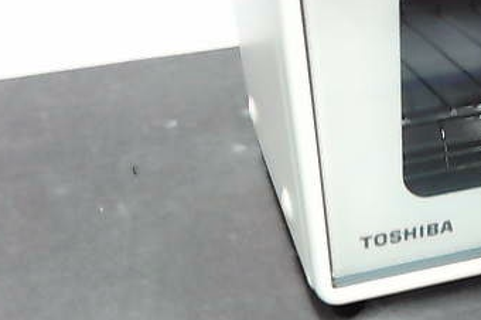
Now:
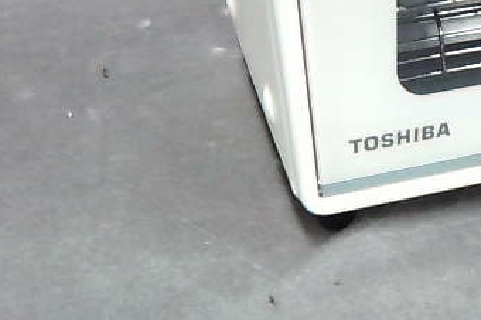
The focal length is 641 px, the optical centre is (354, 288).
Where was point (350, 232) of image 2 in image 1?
[361, 319]
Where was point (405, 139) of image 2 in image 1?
[411, 235]
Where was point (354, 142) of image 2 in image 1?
[365, 239]
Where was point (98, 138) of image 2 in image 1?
[127, 230]
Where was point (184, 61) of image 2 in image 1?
[207, 158]
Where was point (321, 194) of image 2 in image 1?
[335, 285]
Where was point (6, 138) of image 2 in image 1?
[42, 231]
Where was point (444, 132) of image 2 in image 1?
[448, 229]
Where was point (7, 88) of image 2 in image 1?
[44, 185]
